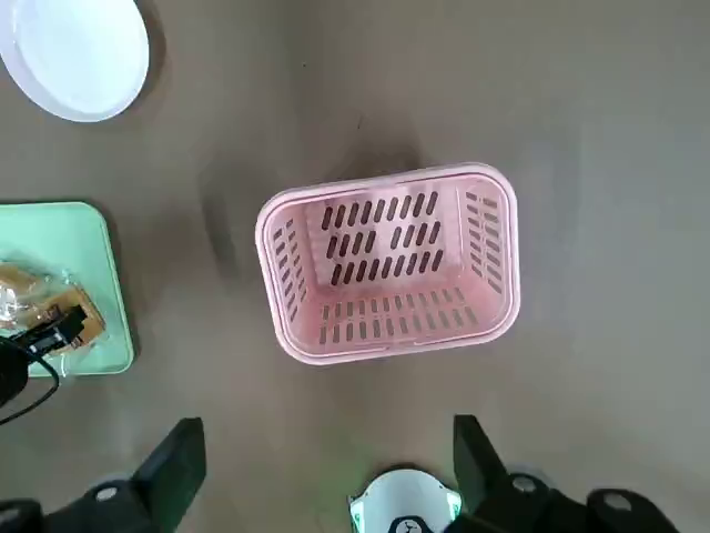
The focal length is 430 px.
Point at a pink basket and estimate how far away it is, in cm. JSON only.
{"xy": [393, 265], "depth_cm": 61.6}
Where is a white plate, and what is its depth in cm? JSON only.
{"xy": [74, 54], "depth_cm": 54.0}
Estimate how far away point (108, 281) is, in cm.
62.5
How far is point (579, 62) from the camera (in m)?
0.54
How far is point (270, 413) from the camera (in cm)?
69.1
